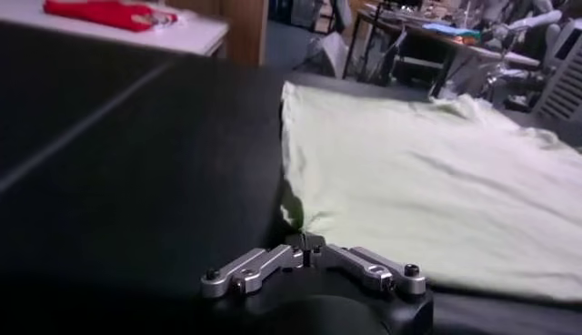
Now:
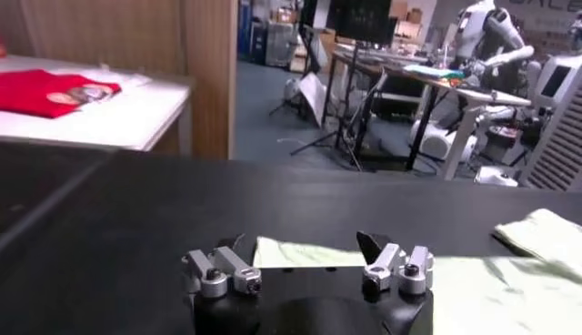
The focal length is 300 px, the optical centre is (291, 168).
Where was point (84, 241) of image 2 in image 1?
[182, 88]
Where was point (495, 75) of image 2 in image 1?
[520, 40]
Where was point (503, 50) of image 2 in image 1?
[532, 15]
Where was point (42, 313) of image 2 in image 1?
[172, 108]
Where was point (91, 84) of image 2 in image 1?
[157, 12]
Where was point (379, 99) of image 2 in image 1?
[401, 63]
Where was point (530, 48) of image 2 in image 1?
[558, 13]
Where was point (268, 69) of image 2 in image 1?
[293, 28]
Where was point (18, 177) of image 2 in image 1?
[132, 59]
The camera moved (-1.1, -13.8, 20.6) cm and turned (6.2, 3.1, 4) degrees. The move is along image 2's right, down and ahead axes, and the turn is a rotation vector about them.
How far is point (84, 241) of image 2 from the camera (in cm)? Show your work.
Match in image 1: (182, 88)
Lens distortion: small
With the camera's turn undone = (182, 88) rotated by (-6.2, -3.1, -4) degrees = (162, 129)
Parallax in y = 129 - 241 = -112 px
Pixels from centre = 129 - 168 = -39 px
Depth = (focal length * move down - pixels from centre * move ahead) / parallax = (300 * (-13.8) - (-39) * 20.6) / (-112) = (-4140 - (-803.4)) / (-112) = -3336.6 / (-112) = 29.8 cm
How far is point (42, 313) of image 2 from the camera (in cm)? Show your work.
Match in image 1: (172, 108)
Lens distortion: small
With the camera's turn undone = (172, 108) rotated by (-6.2, -3.1, -4) degrees = (152, 149)
Parallax in y = 149 - 313 = -164 px
Pixels from centre = 149 - 168 = -19 px
Depth = (focal length * move down - pixels from centre * move ahead) / parallax = (300 * (-13.8) - (-19) * 20.6) / (-164) = (-4140 - (-391.4)) / (-164) = -3748.6 / (-164) = 22.9 cm
